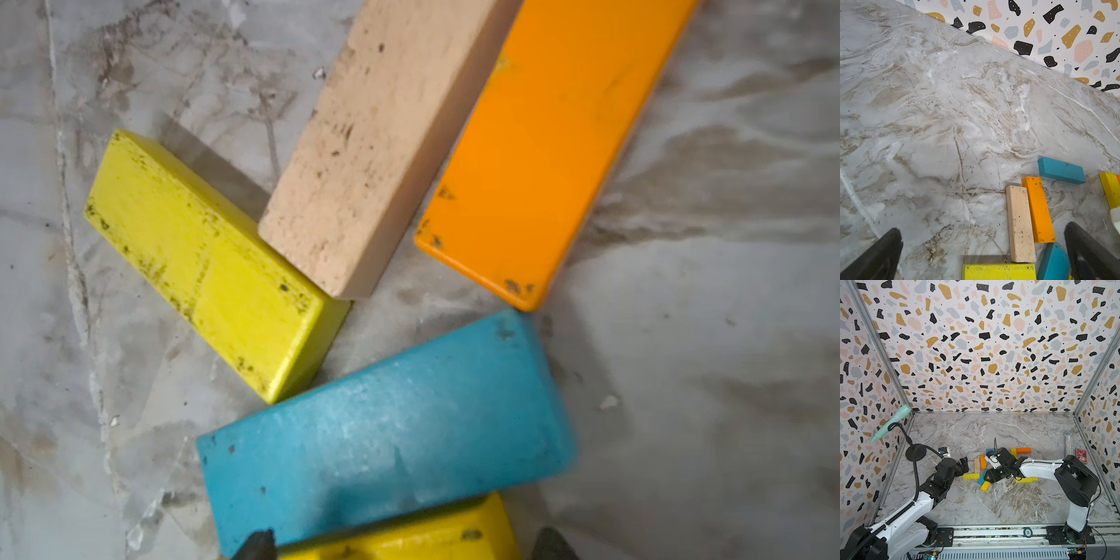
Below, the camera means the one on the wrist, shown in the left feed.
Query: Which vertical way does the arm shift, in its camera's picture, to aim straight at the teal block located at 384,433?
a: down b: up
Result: b
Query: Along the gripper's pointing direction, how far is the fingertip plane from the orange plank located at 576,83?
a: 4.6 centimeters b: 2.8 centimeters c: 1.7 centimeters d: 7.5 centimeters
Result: b
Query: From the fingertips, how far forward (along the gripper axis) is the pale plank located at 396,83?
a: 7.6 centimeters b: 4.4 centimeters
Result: b
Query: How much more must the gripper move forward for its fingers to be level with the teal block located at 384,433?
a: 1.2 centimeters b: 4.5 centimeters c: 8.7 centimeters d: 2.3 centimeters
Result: a
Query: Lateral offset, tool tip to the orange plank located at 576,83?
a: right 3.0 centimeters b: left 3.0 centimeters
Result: a
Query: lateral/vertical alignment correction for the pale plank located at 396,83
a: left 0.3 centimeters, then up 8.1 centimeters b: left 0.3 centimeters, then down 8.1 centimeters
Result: a
